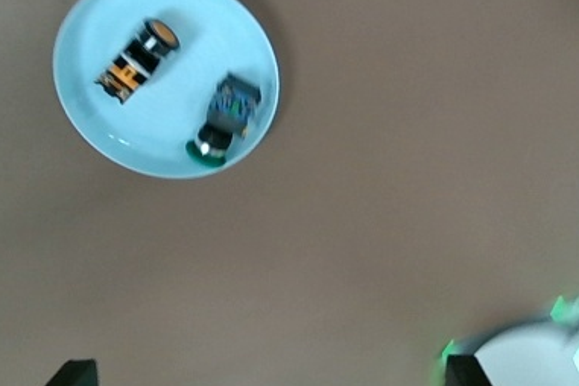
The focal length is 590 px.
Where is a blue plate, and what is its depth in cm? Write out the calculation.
Location: (145, 134)
Endpoints: (53, 75), (278, 75)
Span in the image = 278 − 53 = 225 px
Real span ≈ 18.8 cm
Distance from the camera = focal length × real span ÷ span in the image = 590 × 18.8 ÷ 225 = 49.3 cm
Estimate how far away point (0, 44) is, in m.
0.491
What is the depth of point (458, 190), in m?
0.582
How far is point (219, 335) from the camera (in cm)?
66.3
